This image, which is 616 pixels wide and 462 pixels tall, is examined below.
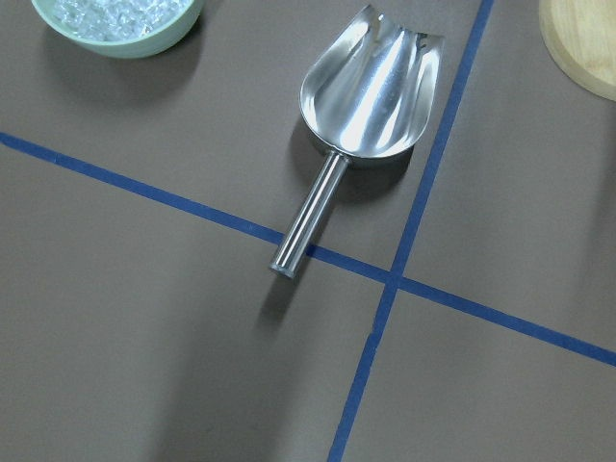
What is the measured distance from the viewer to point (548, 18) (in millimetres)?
374

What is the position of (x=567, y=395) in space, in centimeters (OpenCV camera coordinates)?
(19.1, 12.3, 32.9)

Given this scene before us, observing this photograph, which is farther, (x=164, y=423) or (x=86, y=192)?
(x=86, y=192)

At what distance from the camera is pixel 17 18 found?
0.382 metres

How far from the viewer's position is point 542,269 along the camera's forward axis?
0.344m

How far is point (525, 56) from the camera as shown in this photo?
14.68 inches

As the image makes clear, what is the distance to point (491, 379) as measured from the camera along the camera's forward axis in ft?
1.086

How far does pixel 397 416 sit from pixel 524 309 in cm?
12.6

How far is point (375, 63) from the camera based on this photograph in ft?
1.098

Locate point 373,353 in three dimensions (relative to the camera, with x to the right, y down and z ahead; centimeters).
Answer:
(4.9, 9.3, 33.5)

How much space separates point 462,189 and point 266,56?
0.196 meters

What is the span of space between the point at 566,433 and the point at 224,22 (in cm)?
42.1

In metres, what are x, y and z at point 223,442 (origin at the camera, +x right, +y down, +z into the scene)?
(-0.062, 0.156, 0.325)

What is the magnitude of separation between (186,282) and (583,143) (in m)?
0.337

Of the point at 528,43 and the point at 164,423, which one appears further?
the point at 528,43

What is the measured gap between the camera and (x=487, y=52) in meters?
0.374

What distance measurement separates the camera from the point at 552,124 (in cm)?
36.3

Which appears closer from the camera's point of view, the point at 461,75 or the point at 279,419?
the point at 279,419

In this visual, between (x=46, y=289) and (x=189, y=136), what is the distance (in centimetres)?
16.3

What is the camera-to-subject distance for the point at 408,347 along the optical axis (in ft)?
1.099

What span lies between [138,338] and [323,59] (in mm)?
253
